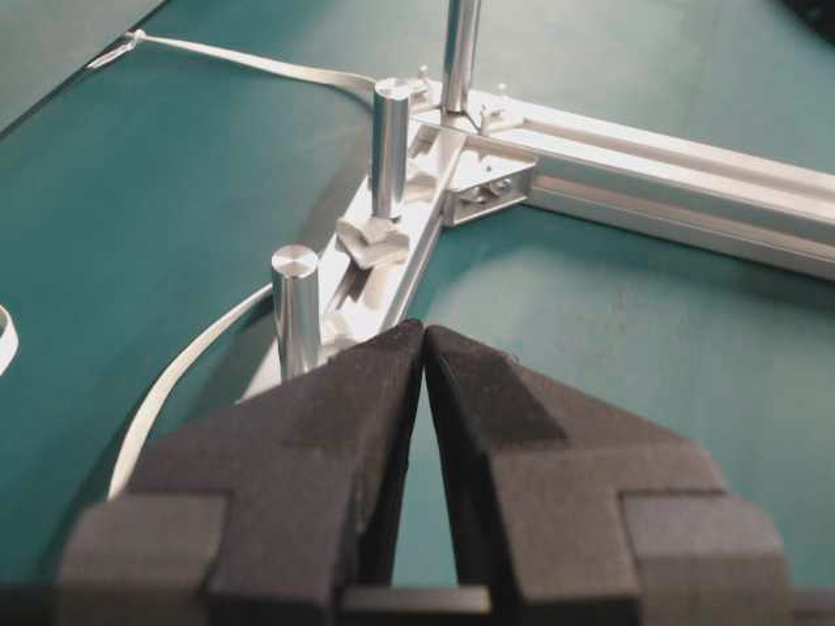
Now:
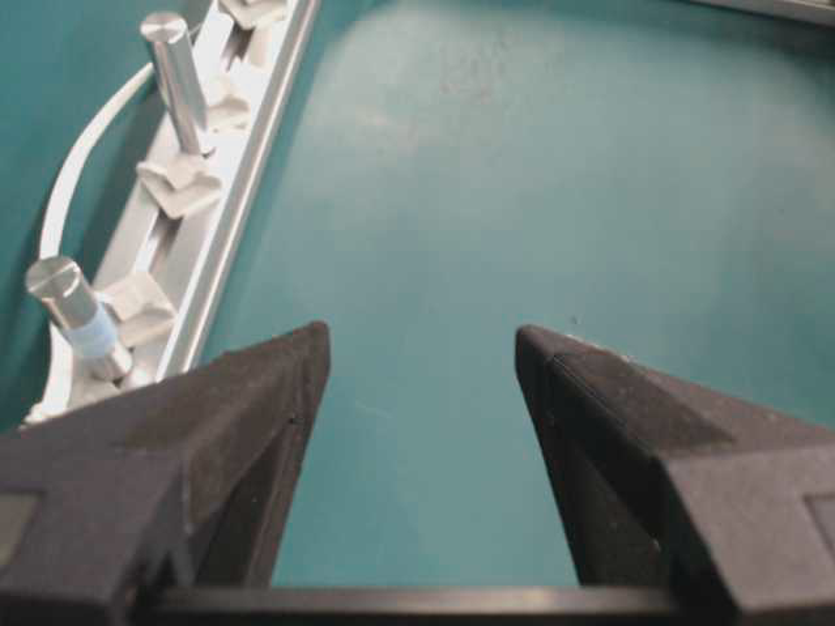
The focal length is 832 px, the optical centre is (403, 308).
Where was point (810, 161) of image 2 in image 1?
out of view
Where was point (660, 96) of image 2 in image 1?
[792, 375]
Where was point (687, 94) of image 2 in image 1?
[822, 377]
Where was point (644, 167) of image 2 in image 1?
[780, 452]
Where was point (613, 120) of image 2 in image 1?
[742, 397]
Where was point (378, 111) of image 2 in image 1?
hidden
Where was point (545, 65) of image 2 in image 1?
[667, 332]
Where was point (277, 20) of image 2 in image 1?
[398, 260]
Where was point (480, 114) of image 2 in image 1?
[597, 376]
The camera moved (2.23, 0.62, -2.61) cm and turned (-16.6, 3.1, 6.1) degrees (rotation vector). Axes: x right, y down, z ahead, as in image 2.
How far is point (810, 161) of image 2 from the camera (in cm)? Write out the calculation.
Match in image 1: out of view, so can't triangulate
Depth ≈ 32.8 cm
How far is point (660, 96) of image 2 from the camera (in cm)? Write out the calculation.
Match in image 1: (792, 375)
Lens distortion: small
Without the rotation = (792, 375) rotated by (16.6, -3.1, -6.1) degrees = (739, 93)
Parallax in x = 739 - 660 = 79 px
Pixels from centre = 739 - 403 = 336 px
Depth = (focal length · move right - pixels from centre · move ahead) / parallax = (832 · 2.23 - 336 · (-2.61)) / 79 = (1855.36 - (-876.96)) / 79 = 2732.32 / 79 = 34.6 cm
